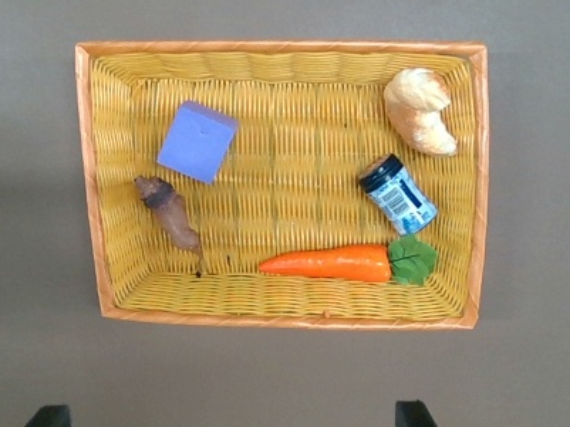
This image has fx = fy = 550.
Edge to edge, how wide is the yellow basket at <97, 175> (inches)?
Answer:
For the yellow basket at <97, 175>, the width is 15.5 inches.
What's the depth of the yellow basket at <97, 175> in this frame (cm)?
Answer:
Measured from the camera, the yellow basket at <97, 175> is 54.7 centimetres away.
